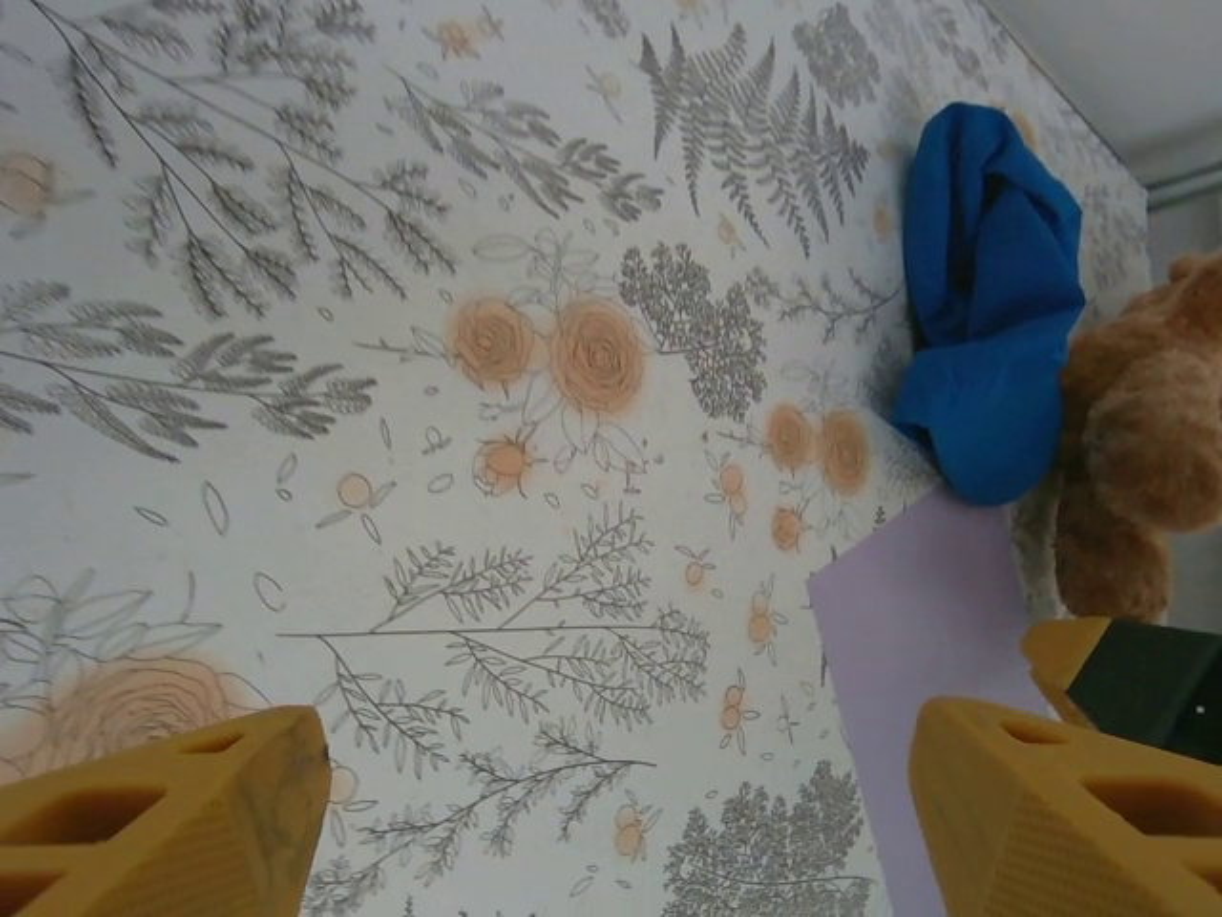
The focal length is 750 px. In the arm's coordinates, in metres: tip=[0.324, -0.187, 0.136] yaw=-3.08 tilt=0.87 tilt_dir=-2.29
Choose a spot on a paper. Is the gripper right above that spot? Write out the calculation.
Paper: pixel (927, 631)
Where the gripper would land: (300, 652)
Gap right in the image ≈ 0.310 m
Gap up in the image ≈ -0.017 m (measured parallel to the ground, though from here the point appears above the landing spot)
Image right, in the arm's axes = (cos(yaw), sin(yaw)) = (cos(-3.08), sin(-3.08)) = (-0.998, -0.062)
Image up, in the arm's axes = (-sin(yaw), cos(yaw)) = (0.062, -0.998)
Move = gap right × image right + gap up × image up = 0.310 × (-0.998, -0.062) + (-0.017) × (0.062, -0.998) = (-0.310, -0.002) m
Target = tip + move = (0.324, -0.187) + (-0.310, -0.002) = (0.014, -0.189) m
Distance to move = √((-0.310)² + (-0.002)²) = 0.310 m
Lined up (within 0.02 m)? 0.310 ≥ 0.02, so no
